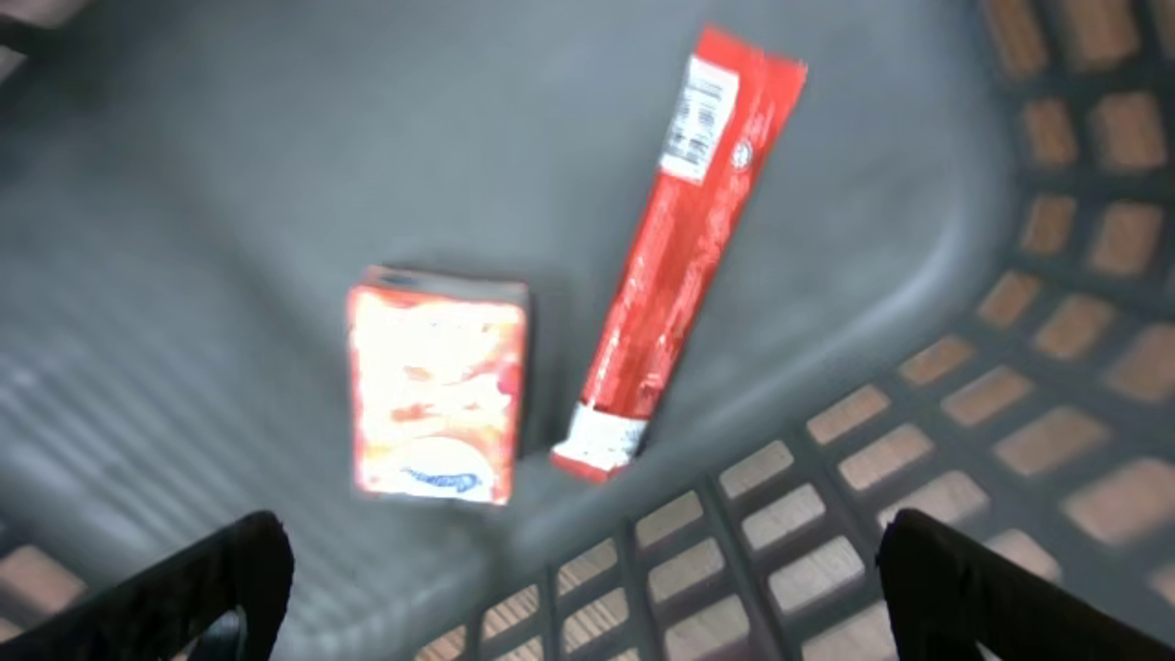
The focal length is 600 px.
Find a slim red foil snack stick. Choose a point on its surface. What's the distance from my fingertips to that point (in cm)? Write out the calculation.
Where the fingertips would meet: at (582, 542), depth ~ 9.5 cm
Slim red foil snack stick: at (740, 90), depth ~ 18.2 cm
Forward = object depth - fingertip depth = 18.2 - 9.5 = 8.7 cm
Right of the fingertips ~ 4.8 cm
Down from the fingertips ~ -10.7 cm
Total distance = sqrt(forward**2 + right**2 + down**2) = sqrt(8.7**2 + 4.8**2 + (-10.7)**2) = 14.6 cm
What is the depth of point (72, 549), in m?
0.237
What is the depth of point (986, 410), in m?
0.168
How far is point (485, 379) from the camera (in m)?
0.190
